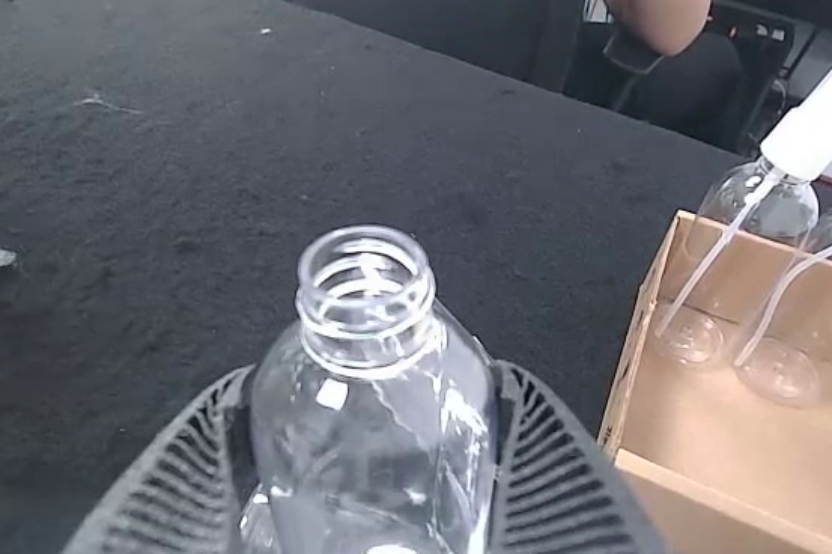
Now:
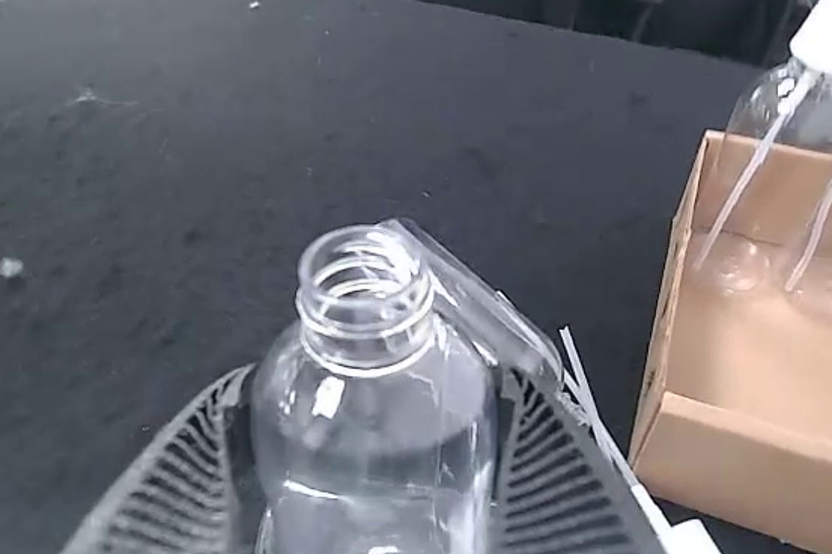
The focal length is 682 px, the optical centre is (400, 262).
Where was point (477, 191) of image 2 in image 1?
[462, 238]
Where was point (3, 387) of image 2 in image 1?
out of view
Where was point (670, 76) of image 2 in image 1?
[649, 150]
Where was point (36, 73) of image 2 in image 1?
[45, 69]
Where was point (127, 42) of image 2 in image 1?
[137, 51]
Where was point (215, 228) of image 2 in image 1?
[208, 243]
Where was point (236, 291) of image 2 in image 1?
[223, 307]
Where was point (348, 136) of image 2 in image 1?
[344, 169]
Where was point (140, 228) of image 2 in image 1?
[134, 235]
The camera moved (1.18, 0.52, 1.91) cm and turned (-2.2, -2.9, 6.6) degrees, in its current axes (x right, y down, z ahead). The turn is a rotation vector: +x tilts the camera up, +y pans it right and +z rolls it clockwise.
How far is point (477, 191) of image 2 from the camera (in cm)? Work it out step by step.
Match in image 1: (462, 238)
Lens distortion: small
Without the rotation = (462, 238) rotated by (2.2, 2.9, -6.6) degrees = (492, 203)
Shift in x = 492 - 477 = 15 px
Pixels from centre = 492 - 400 = 92 px
Depth = (focal length × move right - pixels from centre × move ahead) / shift = (682 × 1.18 - 92 × 1.91) / 15 = (804.76 - 175.72) / 15 = 629.04 / 15 = 41.9 cm
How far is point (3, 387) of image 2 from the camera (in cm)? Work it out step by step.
Match in image 1: out of view, so can't triangulate
Estimated depth ≈ 33.2 cm
